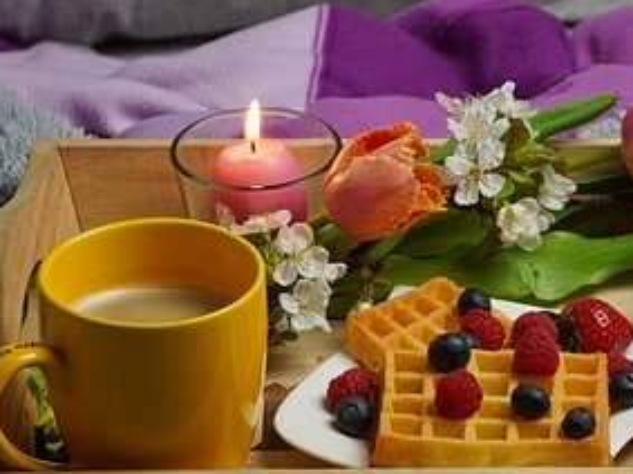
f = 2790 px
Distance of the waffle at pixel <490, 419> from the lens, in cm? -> Roughly 113.5 cm.
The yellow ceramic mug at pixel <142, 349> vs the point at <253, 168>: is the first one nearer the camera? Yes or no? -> Yes.
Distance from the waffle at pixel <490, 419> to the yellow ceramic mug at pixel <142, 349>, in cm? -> Roughly 15.5 cm.
